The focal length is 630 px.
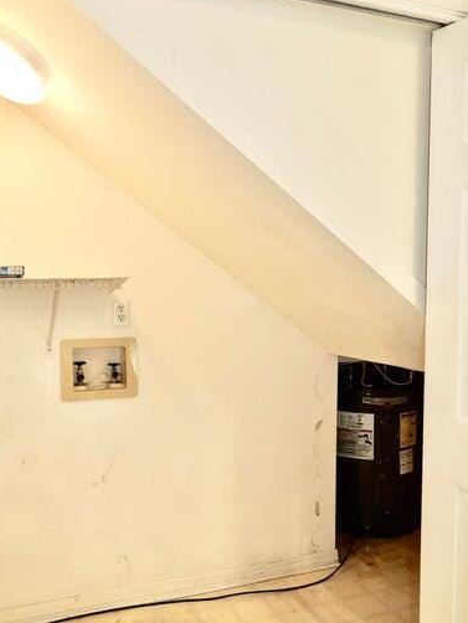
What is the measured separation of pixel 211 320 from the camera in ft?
8.13

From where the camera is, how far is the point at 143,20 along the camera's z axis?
1.36 metres

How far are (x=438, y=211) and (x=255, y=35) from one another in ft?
2.07

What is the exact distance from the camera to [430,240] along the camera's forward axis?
1643 millimetres

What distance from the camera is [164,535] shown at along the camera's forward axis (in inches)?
96.0

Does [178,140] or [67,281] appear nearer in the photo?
[178,140]

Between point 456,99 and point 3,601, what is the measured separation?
2.17 meters

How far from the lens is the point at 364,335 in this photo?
7.23 ft

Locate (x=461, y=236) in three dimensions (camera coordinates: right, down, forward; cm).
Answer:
(56, -18, 157)

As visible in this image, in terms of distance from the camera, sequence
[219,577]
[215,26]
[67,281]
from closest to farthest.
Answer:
[215,26] → [67,281] → [219,577]

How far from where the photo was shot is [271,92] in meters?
1.49

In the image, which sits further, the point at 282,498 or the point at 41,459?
the point at 282,498

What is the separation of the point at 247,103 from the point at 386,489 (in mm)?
2019

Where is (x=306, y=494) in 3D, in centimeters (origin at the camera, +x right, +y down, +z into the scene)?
(31, 79, 269)

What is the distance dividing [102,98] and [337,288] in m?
0.88

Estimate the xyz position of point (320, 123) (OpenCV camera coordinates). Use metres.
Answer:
(0.21, -0.46, 1.55)

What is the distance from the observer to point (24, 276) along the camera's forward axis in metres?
2.15

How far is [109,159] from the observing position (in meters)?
2.09

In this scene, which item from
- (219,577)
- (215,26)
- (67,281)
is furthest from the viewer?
(219,577)

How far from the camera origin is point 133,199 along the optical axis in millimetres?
2313

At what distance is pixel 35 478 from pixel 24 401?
0.29m

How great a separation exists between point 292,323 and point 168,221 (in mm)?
675

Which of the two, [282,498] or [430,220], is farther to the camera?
[282,498]
